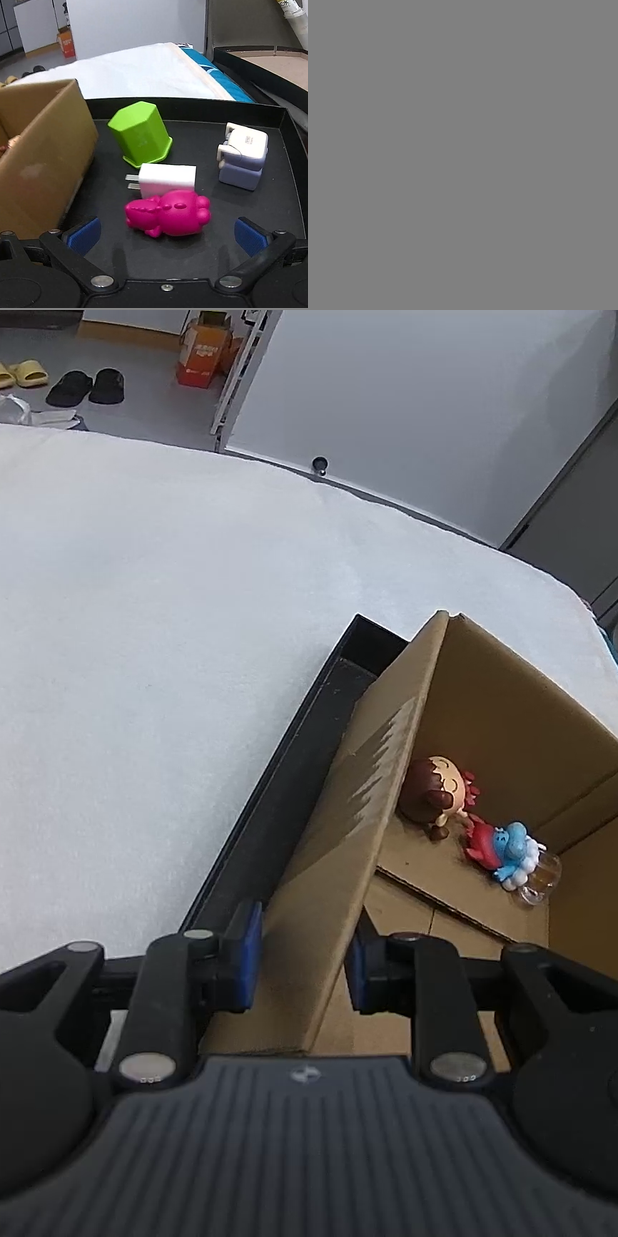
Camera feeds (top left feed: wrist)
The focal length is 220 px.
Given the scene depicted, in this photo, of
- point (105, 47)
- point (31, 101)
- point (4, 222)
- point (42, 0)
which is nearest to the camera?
point (4, 222)

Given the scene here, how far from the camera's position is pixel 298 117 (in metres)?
0.301

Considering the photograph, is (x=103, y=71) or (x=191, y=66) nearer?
(x=191, y=66)

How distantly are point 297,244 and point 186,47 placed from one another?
514 mm

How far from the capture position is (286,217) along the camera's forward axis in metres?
0.168

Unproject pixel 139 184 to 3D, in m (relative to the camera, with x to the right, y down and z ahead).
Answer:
(-0.013, 0.028, 0.196)

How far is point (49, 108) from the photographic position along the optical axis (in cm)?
14.8

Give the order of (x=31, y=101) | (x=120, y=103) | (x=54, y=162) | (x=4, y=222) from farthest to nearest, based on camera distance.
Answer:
(x=120, y=103) → (x=31, y=101) → (x=54, y=162) → (x=4, y=222)

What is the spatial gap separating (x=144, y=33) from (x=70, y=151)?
4.546ft

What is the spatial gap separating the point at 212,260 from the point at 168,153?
124 mm

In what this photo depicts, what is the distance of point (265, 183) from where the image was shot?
0.197m

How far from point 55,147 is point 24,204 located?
51 mm

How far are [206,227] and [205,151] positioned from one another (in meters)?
0.090

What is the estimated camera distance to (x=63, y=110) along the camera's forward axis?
0.537ft

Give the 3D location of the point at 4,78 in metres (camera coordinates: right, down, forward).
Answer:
(-1.554, -0.797, 1.793)

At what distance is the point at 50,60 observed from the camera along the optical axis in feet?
6.155

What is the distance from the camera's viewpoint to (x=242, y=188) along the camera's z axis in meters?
0.195

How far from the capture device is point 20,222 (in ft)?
0.371

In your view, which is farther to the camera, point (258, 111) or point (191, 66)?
point (191, 66)

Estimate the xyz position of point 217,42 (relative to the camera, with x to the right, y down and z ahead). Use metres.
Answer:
(0.179, -0.327, 0.563)

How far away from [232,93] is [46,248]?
0.322 meters

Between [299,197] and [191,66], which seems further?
[191,66]

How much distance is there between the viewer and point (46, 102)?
0.206 metres
